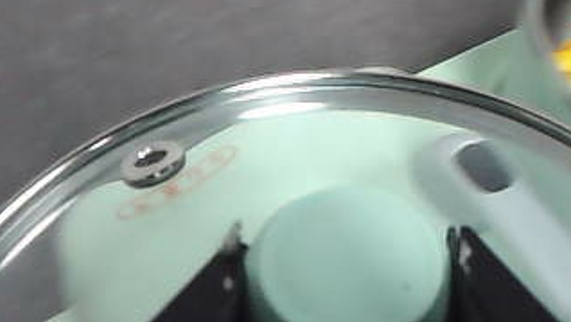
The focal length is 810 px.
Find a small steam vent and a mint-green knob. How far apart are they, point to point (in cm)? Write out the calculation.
Small steam vent: pixel (153, 162), depth ≈ 17.4 cm
Mint-green knob: pixel (349, 283), depth ≈ 10.7 cm
Offset in the image plane ≈ 4.3 cm
Depth offset = 17.4 - 10.7 = 6.7 cm
Total distance = √(offset in the image plane² + depth offset²) = √(4.3² + 6.7²) = 8.0 cm
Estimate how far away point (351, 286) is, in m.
0.107
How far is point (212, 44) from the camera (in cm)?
48.8
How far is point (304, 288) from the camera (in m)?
0.107
